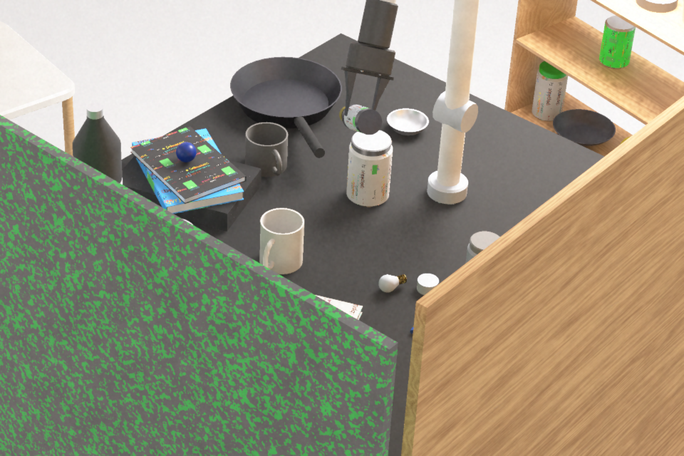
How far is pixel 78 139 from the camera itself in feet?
9.91

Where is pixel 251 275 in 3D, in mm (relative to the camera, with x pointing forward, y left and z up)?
(2470, 134, -70)

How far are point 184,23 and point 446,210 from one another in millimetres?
2317

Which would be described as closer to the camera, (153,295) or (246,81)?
(153,295)

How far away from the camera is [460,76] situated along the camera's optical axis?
124.95 inches

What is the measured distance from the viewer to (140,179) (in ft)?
10.78

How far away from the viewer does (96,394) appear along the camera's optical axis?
9.591ft

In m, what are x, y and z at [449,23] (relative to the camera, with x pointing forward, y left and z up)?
(5.513, -0.356, 0.673)

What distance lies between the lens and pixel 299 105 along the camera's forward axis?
3597 millimetres

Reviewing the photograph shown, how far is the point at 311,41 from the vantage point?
17.651 ft

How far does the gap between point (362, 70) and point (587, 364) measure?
2.172 ft

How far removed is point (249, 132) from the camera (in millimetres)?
3390

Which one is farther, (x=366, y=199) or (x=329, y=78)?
(x=329, y=78)

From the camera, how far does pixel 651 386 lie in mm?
3334

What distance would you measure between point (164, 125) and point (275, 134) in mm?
1594

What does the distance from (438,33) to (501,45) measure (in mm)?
210

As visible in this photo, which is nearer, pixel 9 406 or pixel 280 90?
pixel 9 406

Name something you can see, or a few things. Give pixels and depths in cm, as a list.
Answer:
- mug (281, 240): 309.1 cm
- pan (287, 94): 362.8 cm
